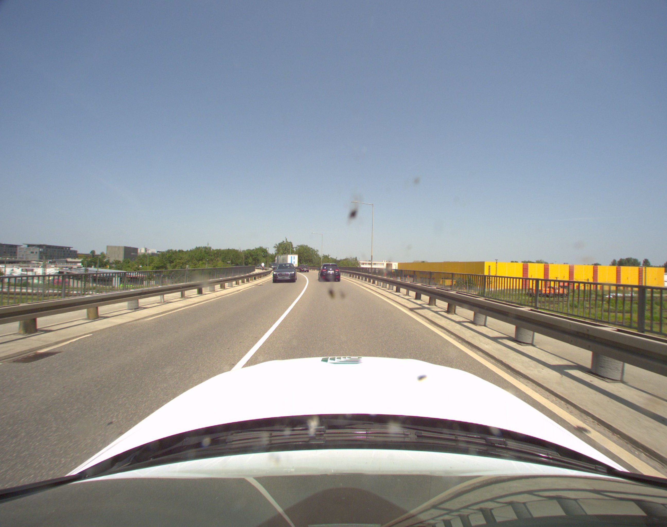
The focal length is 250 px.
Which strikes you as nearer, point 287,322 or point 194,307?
point 287,322

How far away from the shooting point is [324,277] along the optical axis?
20691mm

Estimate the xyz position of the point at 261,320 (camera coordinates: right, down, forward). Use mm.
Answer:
(-2138, 1597, 6939)

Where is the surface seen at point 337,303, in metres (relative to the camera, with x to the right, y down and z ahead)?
(-0.02, 1.58, 9.73)

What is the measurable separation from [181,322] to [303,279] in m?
18.8

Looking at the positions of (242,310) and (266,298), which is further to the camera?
(266,298)

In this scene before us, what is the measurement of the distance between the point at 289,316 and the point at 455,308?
4.78 m

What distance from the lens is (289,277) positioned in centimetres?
2129

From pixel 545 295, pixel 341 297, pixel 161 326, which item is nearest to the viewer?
pixel 161 326

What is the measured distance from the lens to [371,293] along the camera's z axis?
12.7m

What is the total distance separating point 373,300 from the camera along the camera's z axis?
404 inches

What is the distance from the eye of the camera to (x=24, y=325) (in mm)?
5845

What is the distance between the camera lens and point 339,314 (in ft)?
24.8

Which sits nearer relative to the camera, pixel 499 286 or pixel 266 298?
pixel 499 286

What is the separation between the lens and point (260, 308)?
889cm

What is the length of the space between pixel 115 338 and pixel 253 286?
1286 cm

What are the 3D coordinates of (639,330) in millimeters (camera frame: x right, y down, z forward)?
(5976, 1347, 4954)

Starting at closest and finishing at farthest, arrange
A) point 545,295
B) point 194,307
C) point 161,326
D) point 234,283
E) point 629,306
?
point 629,306, point 161,326, point 545,295, point 194,307, point 234,283

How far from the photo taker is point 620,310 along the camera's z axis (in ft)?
17.3

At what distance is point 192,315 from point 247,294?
5331 millimetres

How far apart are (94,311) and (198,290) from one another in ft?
20.1

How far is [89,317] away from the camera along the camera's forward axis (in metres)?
6.58

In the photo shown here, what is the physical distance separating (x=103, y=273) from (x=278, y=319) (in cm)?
807
